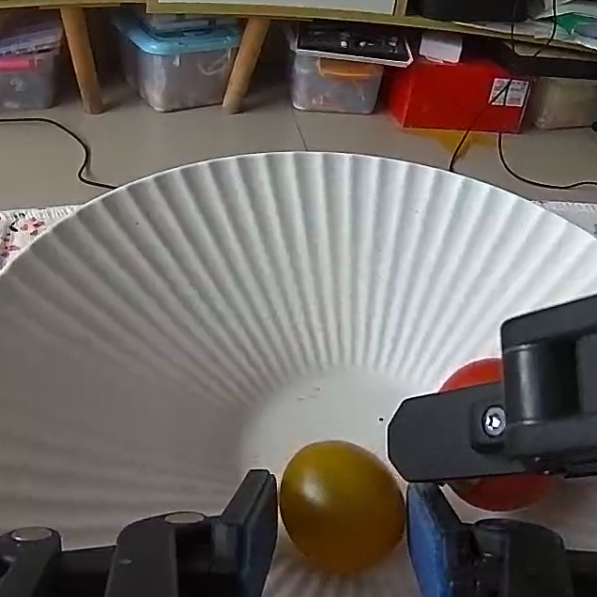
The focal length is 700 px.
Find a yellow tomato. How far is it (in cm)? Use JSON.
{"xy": [338, 494], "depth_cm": 13.9}
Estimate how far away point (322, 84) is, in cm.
107.8
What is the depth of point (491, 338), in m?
0.214
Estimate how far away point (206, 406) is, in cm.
18.5
